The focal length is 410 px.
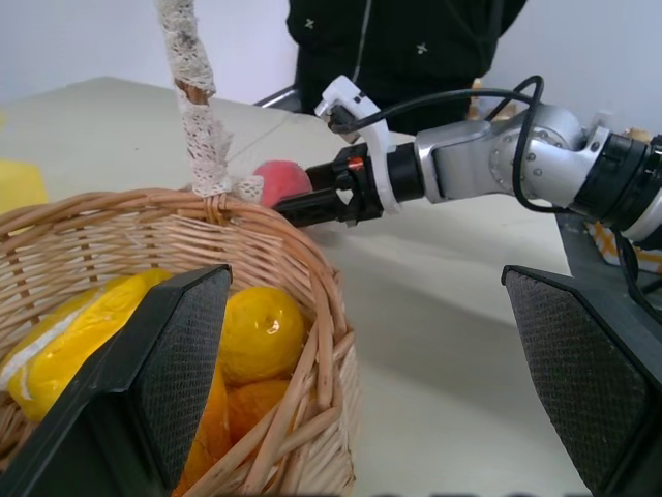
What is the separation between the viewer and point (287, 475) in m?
0.11

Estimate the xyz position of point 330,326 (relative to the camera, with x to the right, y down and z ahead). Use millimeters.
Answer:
(0, 28, 150)

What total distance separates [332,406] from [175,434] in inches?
2.56

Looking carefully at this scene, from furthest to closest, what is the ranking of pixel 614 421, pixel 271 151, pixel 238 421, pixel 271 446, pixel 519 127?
pixel 271 151
pixel 519 127
pixel 238 421
pixel 271 446
pixel 614 421

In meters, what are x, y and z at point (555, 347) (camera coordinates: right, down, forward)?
(0.045, 0.019, 0.080)

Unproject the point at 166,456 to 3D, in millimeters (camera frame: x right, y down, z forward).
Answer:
(-27, 34, 66)

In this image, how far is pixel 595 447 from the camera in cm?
6.8

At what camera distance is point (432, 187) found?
0.32 metres

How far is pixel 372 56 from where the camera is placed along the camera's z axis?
797 millimetres

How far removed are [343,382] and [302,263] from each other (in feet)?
0.23

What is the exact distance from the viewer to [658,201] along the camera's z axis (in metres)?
0.26

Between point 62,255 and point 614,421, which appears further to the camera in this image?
point 62,255

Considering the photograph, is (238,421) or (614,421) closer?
(614,421)

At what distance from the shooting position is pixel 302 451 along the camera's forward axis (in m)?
0.12

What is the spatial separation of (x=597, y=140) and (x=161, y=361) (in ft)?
0.98

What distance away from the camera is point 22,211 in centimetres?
20.7

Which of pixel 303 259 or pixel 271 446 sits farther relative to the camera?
pixel 303 259

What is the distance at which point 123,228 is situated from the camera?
23.7 centimetres

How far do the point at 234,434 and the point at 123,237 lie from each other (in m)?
0.14

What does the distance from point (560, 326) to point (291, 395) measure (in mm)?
80

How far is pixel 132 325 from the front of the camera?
6.9 cm

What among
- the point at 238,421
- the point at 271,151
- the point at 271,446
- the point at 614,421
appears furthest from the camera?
the point at 271,151
